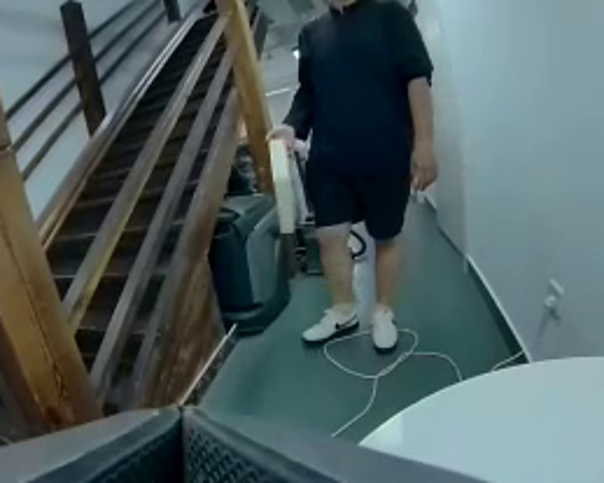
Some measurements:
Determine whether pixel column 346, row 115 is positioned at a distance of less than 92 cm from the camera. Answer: no
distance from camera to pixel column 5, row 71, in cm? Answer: I'd estimate 169.1 cm.
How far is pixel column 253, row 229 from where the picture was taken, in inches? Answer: Depth: 73.5 in.
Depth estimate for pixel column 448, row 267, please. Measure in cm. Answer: It's roughly 246.6 cm from the lens.
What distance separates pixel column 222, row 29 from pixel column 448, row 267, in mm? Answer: About 2121 mm, straight-line.
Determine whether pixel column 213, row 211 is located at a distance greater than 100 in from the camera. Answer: no
